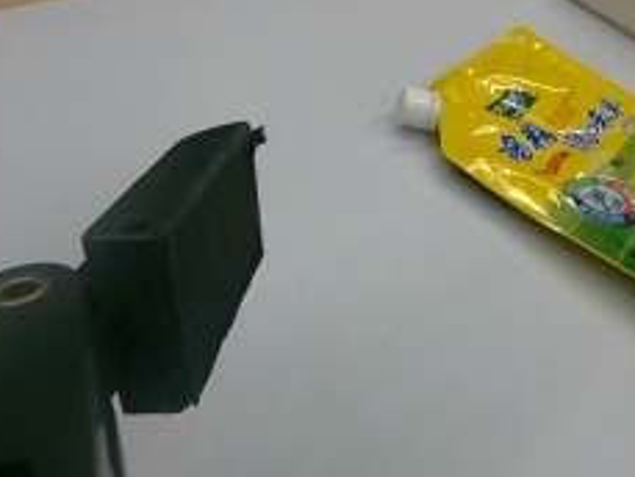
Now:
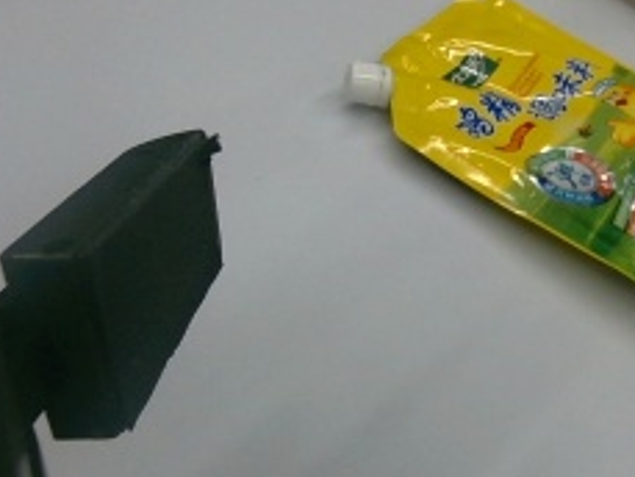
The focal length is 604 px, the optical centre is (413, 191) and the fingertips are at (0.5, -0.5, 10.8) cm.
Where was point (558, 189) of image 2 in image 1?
[592, 210]
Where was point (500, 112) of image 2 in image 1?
[538, 141]
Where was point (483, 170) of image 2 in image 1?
[524, 190]
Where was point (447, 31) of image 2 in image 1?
[489, 68]
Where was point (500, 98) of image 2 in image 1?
[538, 129]
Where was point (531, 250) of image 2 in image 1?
[567, 265]
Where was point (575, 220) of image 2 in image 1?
[608, 238]
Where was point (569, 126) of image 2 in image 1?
[602, 157]
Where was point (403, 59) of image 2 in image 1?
[449, 90]
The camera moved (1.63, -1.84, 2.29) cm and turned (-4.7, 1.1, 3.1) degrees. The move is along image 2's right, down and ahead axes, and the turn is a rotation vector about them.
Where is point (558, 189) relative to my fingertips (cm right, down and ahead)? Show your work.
Same point in image 1: (592, 210)
Lens distortion: small
Corrected for the turn = (592, 210) rotated by (4.7, -1.1, -3.1) degrees = (579, 151)
Disparity in y = 151 - 189 = -38 px
Pixels from centre = 151 - 191 = -40 px
Depth = (focal length * move down - pixels from centre * move ahead) / disparity = (604 * (-1.84) - (-40) * 2.29) / (-38) = (-1111.36 - (-91.6)) / (-38) = -1019.76 / (-38) = 26.8 cm
Right of the camera = (x - centre x) * depth / focal length = (558 - 413) * 26.8 / 604 = 6.4 cm
Down from the camera = (y - centre y) * depth / focal length = (189 - 191) * 26.8 / 604 = -0.1 cm
Offset = (right, down, depth) - fingertips = (6.4, -0.1, 26.8) - (0.5, -0.5, 10.8) = (5.9, 0.4, 16.0) cm
Between the fingers? no
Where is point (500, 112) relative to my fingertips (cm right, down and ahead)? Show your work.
Same point in image 1: (538, 141)
Lens distortion: small
Corrected for the turn = (538, 141) rotated by (4.7, -1.1, -3.1) degrees = (523, 85)
Disparity in y = 85 - 112 = -27 px
Pixels from centre = 85 - 191 = -106 px
Depth = (focal length * move down - pixels from centre * move ahead) / disparity = (604 * (-1.84) - (-106) * 2.29) / (-27) = (-1111.36 - (-242.74)) / (-27) = -868.62 / (-27) = 32.2 cm
Right of the camera = (x - centre x) * depth / focal length = (500 - 413) * 32.2 / 604 = 4.6 cm
Down from the camera = (y - centre y) * depth / focal length = (112 - 191) * 32.2 / 604 = -4.2 cm
Offset = (right, down, depth) - fingertips = (4.6, -4.2, 32.2) - (0.5, -0.5, 10.8) = (4.1, -3.7, 21.4) cm
Between the fingers? no
